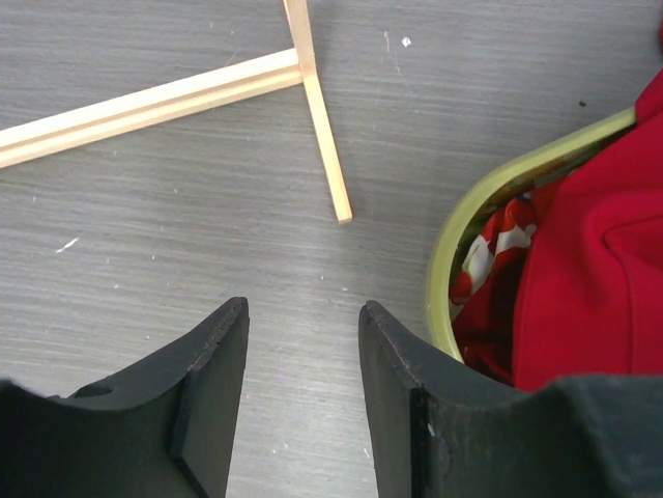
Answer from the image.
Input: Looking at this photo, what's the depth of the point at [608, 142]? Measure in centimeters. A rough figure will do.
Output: 23 cm
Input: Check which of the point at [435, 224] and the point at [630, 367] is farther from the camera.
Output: the point at [435, 224]
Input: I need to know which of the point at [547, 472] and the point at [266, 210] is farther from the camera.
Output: the point at [266, 210]
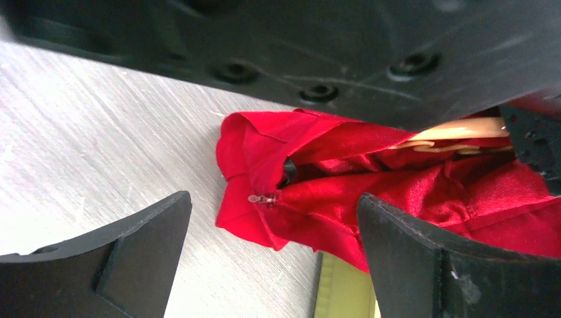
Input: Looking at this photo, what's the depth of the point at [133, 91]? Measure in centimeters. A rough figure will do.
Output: 45 cm
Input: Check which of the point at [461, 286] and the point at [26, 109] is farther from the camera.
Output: the point at [26, 109]
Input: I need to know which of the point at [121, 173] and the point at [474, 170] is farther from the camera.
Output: the point at [121, 173]
